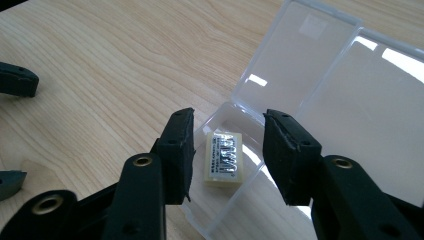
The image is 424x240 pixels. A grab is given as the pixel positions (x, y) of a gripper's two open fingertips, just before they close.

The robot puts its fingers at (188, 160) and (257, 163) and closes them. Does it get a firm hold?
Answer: Yes

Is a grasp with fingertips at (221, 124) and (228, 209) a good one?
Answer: Yes

